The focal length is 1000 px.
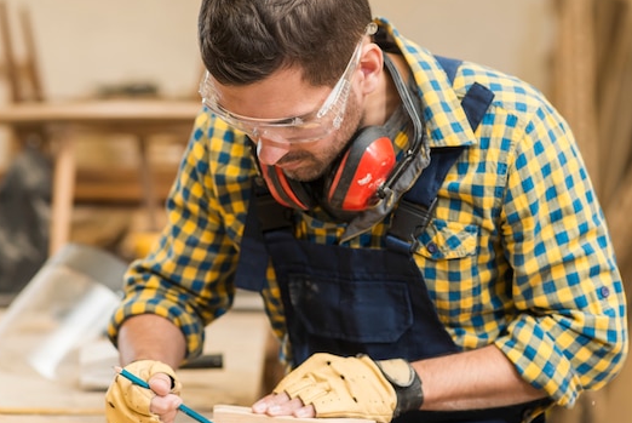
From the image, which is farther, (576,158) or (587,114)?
(587,114)

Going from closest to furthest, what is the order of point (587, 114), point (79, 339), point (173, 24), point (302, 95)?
point (302, 95) < point (79, 339) < point (587, 114) < point (173, 24)

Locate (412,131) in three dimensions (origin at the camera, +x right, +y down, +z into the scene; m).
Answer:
(0.20, -0.17, 2.07)

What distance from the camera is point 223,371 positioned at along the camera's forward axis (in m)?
2.73

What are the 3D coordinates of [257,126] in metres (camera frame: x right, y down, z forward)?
(-0.11, -0.16, 1.91)

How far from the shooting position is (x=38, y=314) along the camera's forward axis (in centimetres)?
312

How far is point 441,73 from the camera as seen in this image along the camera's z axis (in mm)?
2105

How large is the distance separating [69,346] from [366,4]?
1.53 meters

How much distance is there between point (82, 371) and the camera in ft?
8.48

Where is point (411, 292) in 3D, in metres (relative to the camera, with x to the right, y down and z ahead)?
(0.20, 0.17, 2.10)

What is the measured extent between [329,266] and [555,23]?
159 inches

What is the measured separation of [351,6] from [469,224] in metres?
0.52

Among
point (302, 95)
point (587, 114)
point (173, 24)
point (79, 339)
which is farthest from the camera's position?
point (173, 24)

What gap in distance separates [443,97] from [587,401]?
2.84 m

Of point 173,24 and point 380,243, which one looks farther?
point 173,24

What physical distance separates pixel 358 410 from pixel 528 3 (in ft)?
14.3

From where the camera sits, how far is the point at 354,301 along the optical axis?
2121 millimetres

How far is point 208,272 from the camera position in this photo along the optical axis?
2.39 meters

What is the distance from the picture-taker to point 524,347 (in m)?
2.00

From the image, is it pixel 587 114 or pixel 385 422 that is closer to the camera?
pixel 385 422

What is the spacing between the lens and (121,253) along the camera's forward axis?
531 cm

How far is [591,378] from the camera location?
2043mm

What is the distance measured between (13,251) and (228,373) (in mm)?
2433
